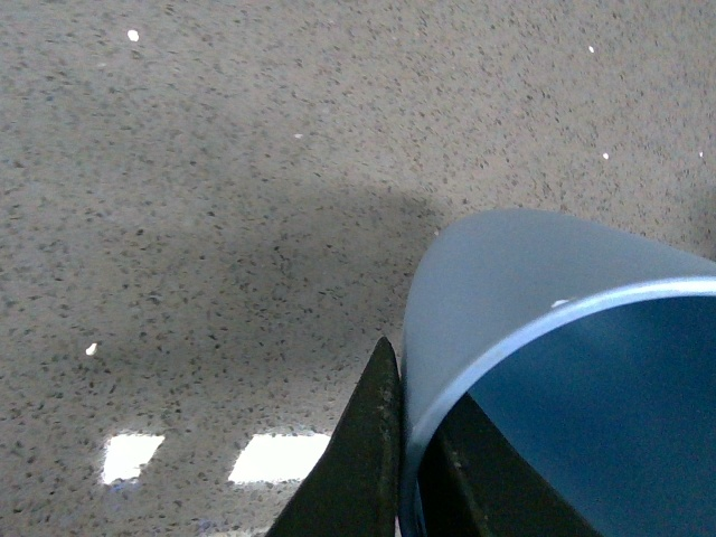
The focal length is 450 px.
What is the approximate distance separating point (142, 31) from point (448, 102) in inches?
5.96

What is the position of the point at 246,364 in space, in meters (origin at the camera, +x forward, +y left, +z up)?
(0.192, 0.048, -0.038)

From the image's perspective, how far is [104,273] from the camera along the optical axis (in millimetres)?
178

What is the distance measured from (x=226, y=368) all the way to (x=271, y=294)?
37 millimetres

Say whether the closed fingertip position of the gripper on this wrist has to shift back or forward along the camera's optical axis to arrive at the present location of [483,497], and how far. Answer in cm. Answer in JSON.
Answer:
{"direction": "back", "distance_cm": 4.2}

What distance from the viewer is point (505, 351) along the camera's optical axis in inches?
2.58

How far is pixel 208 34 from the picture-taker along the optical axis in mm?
204

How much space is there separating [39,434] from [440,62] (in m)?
0.252

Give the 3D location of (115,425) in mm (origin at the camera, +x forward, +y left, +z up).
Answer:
(173, 94, -59)

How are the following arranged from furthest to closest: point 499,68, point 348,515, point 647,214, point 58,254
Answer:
point 647,214
point 499,68
point 58,254
point 348,515

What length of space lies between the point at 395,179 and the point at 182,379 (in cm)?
13.5

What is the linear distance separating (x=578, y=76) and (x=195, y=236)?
247mm

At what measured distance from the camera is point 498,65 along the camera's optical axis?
0.835 ft

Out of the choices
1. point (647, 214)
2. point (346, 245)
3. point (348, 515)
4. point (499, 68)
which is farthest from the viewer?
point (647, 214)

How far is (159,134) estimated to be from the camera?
0.629 ft

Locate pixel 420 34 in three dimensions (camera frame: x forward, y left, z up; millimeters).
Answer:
(241, -34, 131)

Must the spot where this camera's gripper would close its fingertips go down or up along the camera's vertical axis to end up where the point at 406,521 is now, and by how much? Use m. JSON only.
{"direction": "down", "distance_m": 0.020}

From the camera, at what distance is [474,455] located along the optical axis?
0.066 metres

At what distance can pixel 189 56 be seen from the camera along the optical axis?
0.656 feet

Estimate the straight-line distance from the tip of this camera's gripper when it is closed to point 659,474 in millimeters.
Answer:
77

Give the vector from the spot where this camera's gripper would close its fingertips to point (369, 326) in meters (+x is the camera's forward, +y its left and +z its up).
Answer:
(0.110, 0.003, -0.003)

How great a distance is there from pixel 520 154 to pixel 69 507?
26.7 cm

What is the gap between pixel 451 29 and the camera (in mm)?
248

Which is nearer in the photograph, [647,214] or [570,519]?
[570,519]

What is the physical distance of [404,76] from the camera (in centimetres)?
23.4

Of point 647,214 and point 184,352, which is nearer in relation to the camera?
point 184,352

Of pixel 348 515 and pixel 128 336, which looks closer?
pixel 348 515
